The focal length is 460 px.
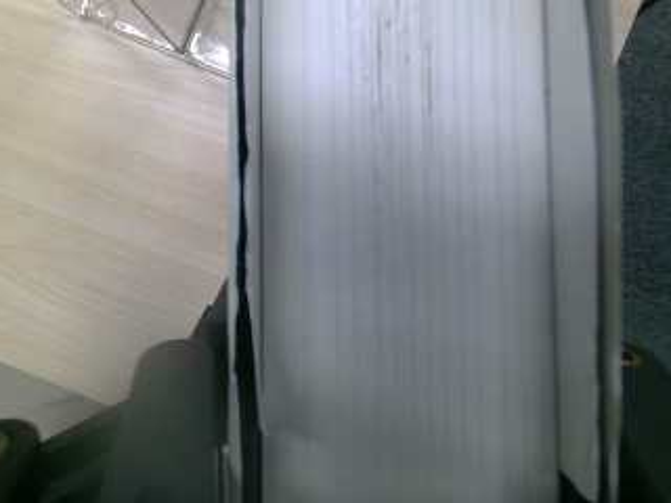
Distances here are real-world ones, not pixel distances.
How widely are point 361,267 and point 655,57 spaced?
1108 mm

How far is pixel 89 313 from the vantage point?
295mm

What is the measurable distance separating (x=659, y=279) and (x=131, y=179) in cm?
101.4

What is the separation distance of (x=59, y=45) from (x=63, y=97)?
33mm

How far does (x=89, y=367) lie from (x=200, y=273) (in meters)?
0.099

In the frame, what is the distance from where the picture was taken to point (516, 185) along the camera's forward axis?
6.5 centimetres

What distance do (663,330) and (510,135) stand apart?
1090 millimetres

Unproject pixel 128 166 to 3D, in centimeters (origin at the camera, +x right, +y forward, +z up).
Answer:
(-13.3, 29.0, 5.5)

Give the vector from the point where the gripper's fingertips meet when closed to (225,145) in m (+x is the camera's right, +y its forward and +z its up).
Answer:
(-0.076, 0.173, 0.073)

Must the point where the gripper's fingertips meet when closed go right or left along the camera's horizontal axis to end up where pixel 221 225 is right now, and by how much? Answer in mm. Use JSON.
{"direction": "left", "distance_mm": 79}

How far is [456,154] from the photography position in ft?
0.215

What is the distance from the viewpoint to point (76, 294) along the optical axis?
0.295m

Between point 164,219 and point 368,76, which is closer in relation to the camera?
point 368,76

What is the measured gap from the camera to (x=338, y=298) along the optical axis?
6.7 centimetres

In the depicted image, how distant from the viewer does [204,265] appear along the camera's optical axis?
290 millimetres

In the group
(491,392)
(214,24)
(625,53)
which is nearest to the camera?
(491,392)

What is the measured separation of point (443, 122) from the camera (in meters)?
0.066

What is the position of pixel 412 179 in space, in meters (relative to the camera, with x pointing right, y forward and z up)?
(0.011, 0.066, 0.010)

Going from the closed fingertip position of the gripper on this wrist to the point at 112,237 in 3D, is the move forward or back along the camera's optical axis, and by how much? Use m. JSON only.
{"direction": "forward", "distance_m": 0.180}

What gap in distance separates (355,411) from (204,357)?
0.025m

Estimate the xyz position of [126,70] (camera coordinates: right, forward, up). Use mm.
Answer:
(-133, 286, 116)

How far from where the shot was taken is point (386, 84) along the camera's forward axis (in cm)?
6.6

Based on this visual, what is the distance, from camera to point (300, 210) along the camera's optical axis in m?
0.067

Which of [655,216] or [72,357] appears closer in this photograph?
[72,357]

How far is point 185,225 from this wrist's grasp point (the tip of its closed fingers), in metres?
0.206

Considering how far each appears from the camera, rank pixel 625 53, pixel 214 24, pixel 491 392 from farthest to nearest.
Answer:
pixel 625 53
pixel 214 24
pixel 491 392

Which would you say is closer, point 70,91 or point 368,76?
point 368,76
